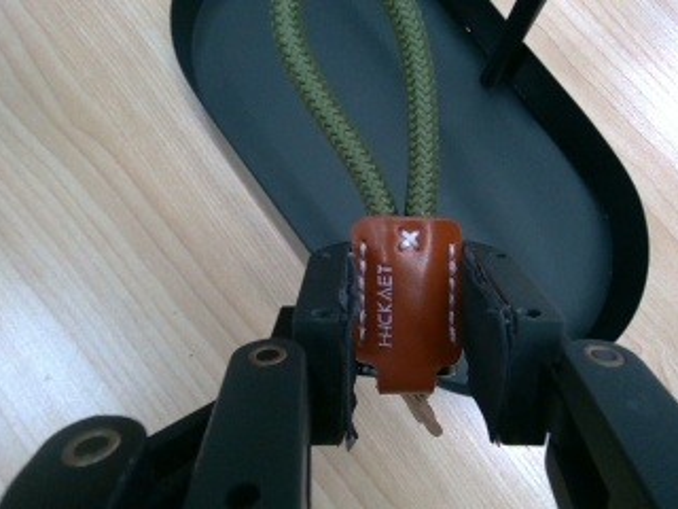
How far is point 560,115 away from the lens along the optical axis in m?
0.239

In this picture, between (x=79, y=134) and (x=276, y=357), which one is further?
(x=79, y=134)

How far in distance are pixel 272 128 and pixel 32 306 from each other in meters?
0.158

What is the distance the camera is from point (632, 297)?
0.713ft

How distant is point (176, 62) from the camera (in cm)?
26.8

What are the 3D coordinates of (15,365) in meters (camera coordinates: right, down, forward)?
(-0.166, 0.058, 0.247)

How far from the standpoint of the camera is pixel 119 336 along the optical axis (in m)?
0.247

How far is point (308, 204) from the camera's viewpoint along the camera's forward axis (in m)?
0.254

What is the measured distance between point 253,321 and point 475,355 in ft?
0.569

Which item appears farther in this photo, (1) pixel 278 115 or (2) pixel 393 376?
(1) pixel 278 115

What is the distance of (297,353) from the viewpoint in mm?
71

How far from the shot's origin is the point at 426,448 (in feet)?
0.768

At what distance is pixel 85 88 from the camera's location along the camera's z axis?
26.8cm

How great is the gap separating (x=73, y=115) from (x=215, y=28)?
9.4cm

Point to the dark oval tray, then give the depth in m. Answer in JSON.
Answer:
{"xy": [611, 225], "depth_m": 0.243}

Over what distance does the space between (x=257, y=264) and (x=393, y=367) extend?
162 mm

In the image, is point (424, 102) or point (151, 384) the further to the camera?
point (151, 384)

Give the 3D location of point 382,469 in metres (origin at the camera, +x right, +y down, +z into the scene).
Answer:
(0.022, 0.110, 0.233)
